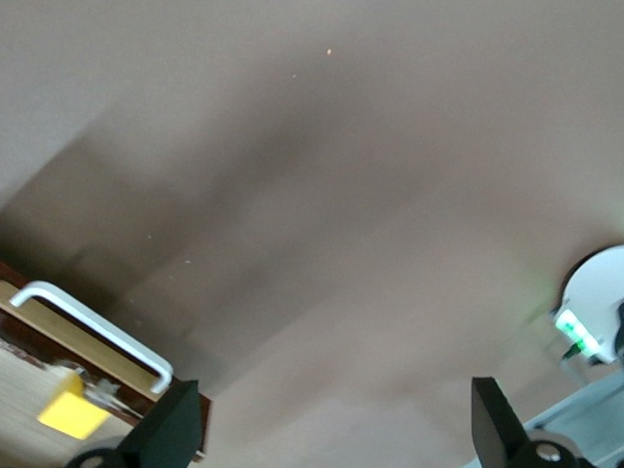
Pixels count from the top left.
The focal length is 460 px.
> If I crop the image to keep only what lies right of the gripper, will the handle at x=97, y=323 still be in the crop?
No.
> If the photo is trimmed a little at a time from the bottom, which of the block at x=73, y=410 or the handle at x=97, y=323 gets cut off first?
The block.
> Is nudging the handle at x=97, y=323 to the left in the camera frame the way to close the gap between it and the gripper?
No.
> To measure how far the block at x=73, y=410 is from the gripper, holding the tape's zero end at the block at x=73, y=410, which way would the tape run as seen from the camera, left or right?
Right.
